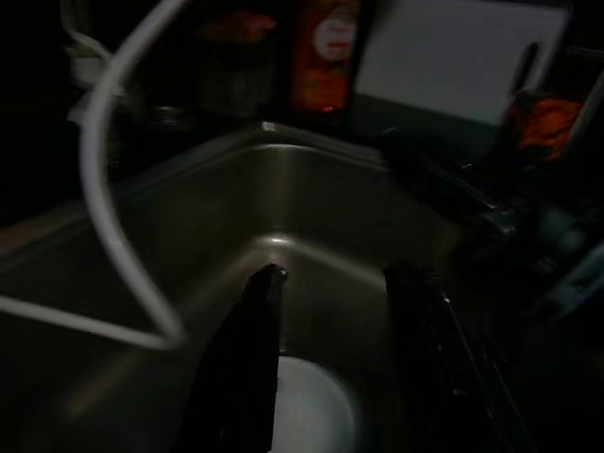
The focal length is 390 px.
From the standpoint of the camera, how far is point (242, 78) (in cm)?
57.5

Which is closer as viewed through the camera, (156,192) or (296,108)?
(156,192)

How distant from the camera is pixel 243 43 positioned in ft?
1.788

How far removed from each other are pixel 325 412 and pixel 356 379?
0.062 metres

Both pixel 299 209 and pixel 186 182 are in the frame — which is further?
pixel 299 209

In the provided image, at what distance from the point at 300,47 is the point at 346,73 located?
0.290 feet

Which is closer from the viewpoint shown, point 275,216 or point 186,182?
point 186,182

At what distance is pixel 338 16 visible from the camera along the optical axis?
1.942 feet

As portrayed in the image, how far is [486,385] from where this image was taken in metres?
0.064

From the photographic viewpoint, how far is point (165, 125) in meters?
0.507

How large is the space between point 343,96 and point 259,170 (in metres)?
0.200

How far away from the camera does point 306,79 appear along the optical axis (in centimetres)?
63.0

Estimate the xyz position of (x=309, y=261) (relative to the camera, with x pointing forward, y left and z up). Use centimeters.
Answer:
(65.3, -0.6, -7.3)

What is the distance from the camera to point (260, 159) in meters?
0.598

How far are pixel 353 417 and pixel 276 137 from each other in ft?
1.363

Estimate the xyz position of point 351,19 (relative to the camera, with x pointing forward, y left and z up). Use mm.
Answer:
(605, -71, 308)

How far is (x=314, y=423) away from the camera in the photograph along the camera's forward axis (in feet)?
1.522

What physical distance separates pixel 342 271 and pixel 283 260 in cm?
10.0

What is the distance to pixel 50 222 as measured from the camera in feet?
1.163

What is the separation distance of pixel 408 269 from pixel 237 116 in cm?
55.0

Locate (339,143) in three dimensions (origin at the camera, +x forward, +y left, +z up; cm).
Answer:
(60.5, -5.2, 11.5)
